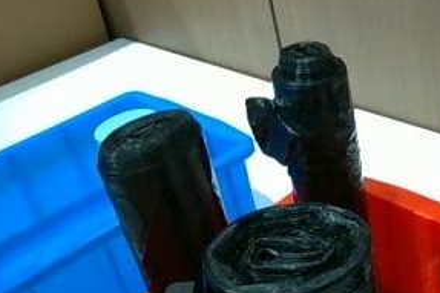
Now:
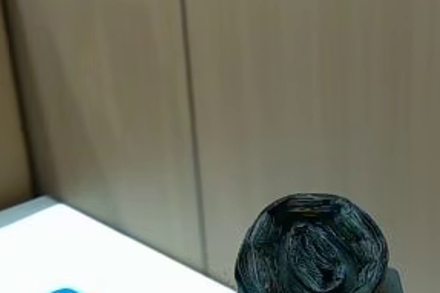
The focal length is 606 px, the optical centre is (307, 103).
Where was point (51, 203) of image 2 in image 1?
[126, 43]
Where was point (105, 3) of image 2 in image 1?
out of view
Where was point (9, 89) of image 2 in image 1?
out of view
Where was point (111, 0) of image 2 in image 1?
out of view
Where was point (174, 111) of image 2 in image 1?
out of view
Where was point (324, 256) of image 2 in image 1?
on the gripper
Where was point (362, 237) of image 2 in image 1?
on the gripper
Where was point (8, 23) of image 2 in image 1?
out of view
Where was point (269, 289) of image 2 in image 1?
on the gripper
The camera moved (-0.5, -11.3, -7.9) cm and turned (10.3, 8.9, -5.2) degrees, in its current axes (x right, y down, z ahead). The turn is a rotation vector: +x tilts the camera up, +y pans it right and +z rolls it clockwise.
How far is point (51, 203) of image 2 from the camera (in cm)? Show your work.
Match in image 1: (126, 43)
Lens distortion: small
Corrected for the turn = (126, 43) rotated by (-10.3, -8.9, 5.2) degrees = (20, 130)
Shift in y = 130 - 203 = -73 px
Pixels from centre = 130 - 103 = 27 px
Depth = (focal length * move down - pixels from centre * move ahead) / shift = (606 * (-11.3) - 27 * (-7.9)) / (-73) = (-6847.8 - (-213.3)) / (-73) = -6634.5 / (-73) = 90.9 cm
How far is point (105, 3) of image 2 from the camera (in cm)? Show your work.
Match in image 1: out of view, so can't triangulate
Depth by eye ~ 72.8 cm
